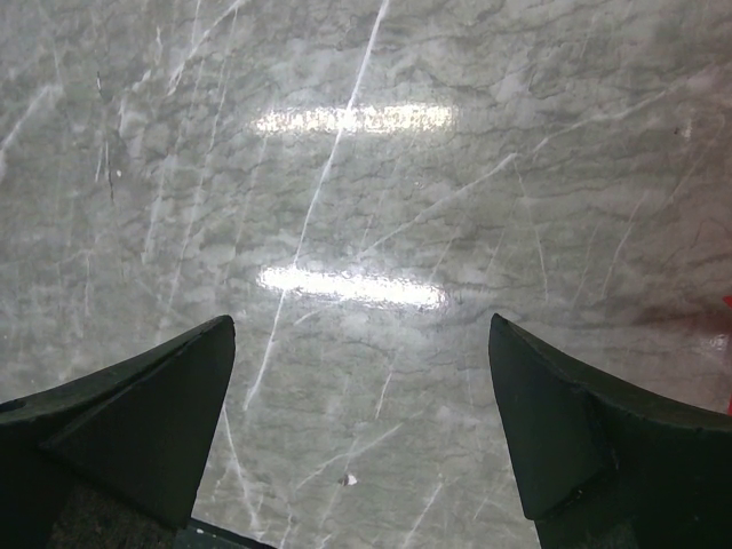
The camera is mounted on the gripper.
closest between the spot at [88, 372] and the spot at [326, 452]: The spot at [326, 452]
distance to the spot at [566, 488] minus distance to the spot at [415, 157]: -13.1cm
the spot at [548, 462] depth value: 9.6cm
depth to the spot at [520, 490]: 11.6cm
